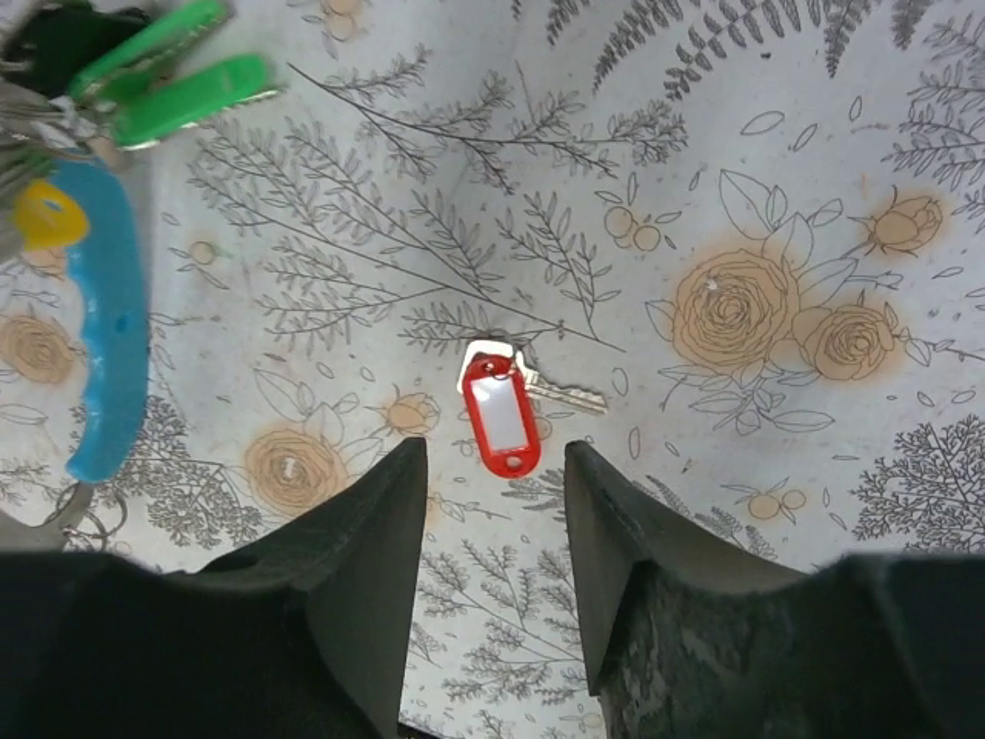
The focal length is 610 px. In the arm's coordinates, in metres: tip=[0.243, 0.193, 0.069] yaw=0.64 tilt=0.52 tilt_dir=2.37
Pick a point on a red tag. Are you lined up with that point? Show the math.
Red tag: pixel (500, 414)
Where the gripper would land: (514, 364)
Offset right in the image ≈ -0.005 m
Offset up in the image ≈ -0.019 m
Image right, in the arm's axes = (cos(yaw), sin(yaw)) = (cos(0.64), sin(0.64)) = (0.802, 0.597)
Image up, in the arm's axes = (-sin(yaw), cos(yaw)) = (-0.597, 0.802)
Move = offset right × image right + offset up × image up = -0.005 × (0.802, 0.597) + (-0.019) × (-0.597, 0.802) = (0.007, -0.018) m
New position = tip + move = (0.243, 0.193) + (0.007, -0.018) = (0.250, 0.175) m
Length of the move = √(0.007² + (-0.018)²) = 0.019 m
Lined up (within 0.02 m)? 0.019 < 0.02, so yes
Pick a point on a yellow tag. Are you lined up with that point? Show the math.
Yellow tag: pixel (43, 216)
Where the gripper would land: (514, 364)
Offset right in the image ≈ -0.110 m
Offset up in the image ≈ 0.056 m
Image right, in the arm's axes = (cos(yaw), sin(yaw)) = (cos(0.64), sin(0.64)) = (0.802, 0.597)
Image up, in the arm's axes = (-sin(yaw), cos(yaw)) = (-0.597, 0.802)
Move = offset right × image right + offset up × image up = -0.110 × (0.802, 0.597) + 0.056 × (-0.597, 0.802) = (-0.122, -0.021) m
New position = tip + move = (0.243, 0.193) + (-0.122, -0.021) = (0.121, 0.172) m
Length of the move = √((-0.122)² + (-0.021)²) = 0.124 m
Lined up (within 0.02 m)? 0.124 ≥ 0.02, so no
